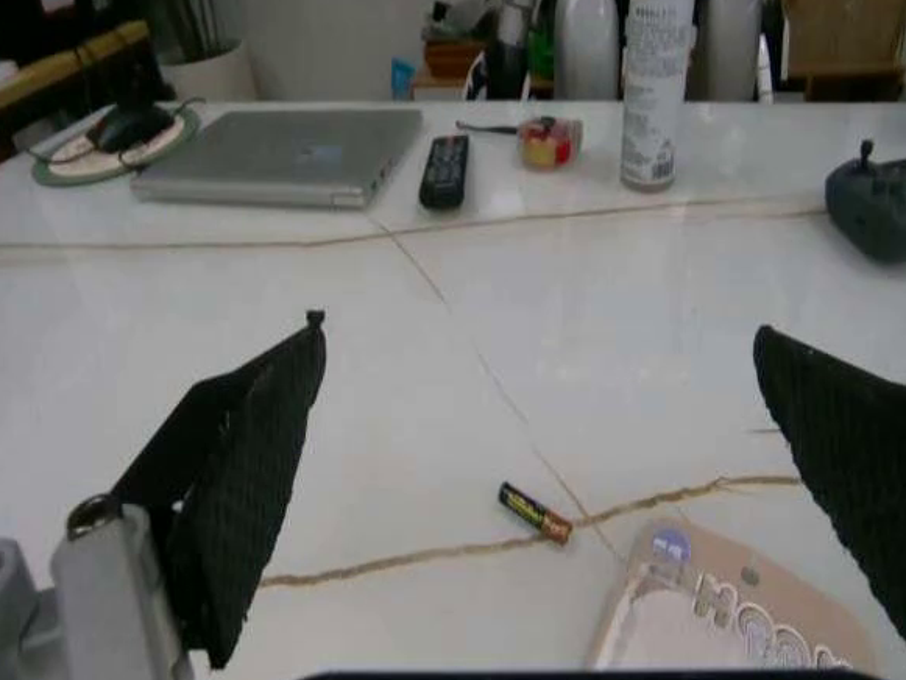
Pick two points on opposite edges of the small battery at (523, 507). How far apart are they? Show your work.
Physical span: about 4.2 cm
Edges: (499, 492), (568, 536)
Span in pixels = sqrt((568 - 499)^2 + (536 - 492)^2) = 82 px
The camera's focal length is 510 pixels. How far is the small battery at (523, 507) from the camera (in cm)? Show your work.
Distance = focal length * physical span / span in pixels = 510 * 4.2 / 82 = 26.1 cm
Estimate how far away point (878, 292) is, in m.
0.375
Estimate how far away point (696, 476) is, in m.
0.290
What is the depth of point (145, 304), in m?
0.456
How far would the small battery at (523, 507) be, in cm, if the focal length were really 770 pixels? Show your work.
Distance = focal length * physical span / span in pixels = 770 * 4.2 / 82 = 39.4 cm
